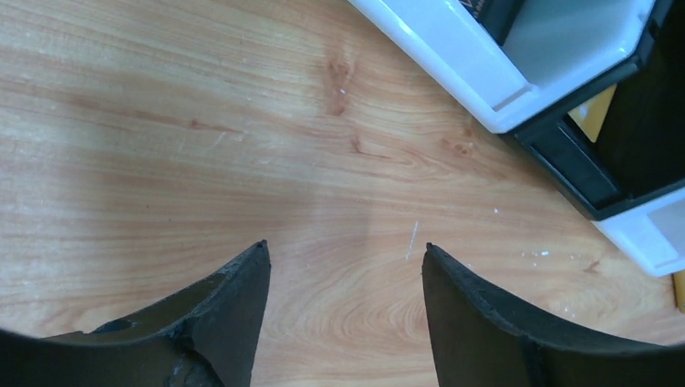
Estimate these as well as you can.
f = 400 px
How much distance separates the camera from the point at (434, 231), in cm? Approximately 23.2 cm
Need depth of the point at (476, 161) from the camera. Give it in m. Approximately 0.242 m
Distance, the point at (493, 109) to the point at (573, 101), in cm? Approximately 3.6 cm
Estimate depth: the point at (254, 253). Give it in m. Approximately 0.129 m
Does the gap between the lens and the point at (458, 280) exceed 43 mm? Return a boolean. True
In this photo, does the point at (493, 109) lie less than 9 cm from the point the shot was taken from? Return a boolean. False
